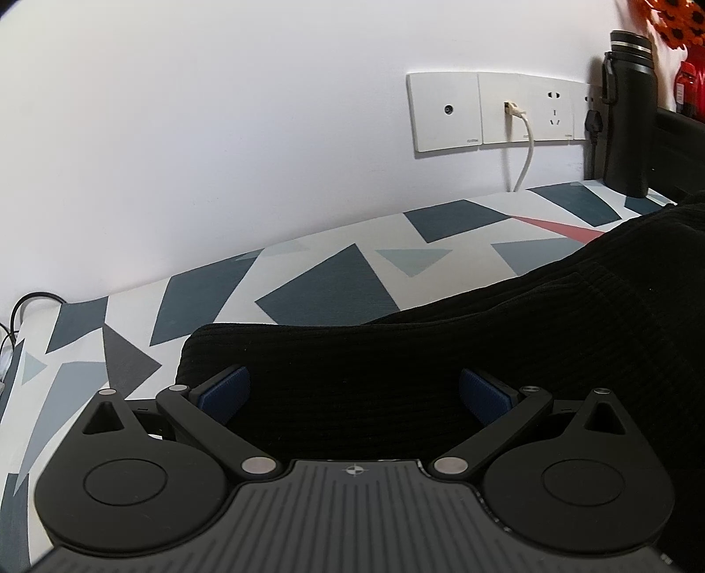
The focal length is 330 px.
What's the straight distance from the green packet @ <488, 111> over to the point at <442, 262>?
not in the image
